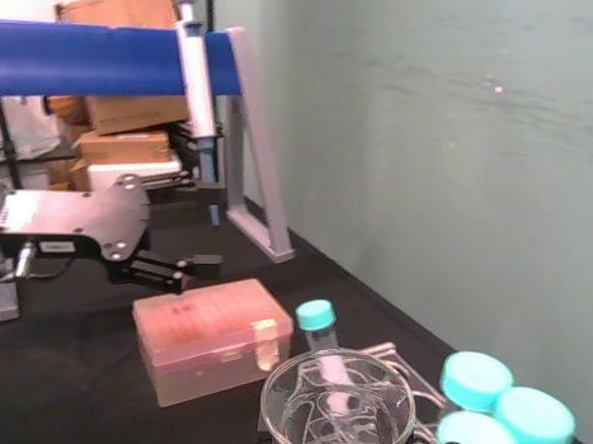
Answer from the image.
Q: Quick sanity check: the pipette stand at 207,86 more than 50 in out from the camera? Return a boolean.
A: False
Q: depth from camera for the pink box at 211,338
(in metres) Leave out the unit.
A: 0.39
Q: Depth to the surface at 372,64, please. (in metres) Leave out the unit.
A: 1.07
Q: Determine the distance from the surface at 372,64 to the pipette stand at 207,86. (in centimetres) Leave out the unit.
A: 62
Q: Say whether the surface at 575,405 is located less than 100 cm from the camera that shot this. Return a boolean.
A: True
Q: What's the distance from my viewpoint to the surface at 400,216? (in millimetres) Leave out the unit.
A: 1072
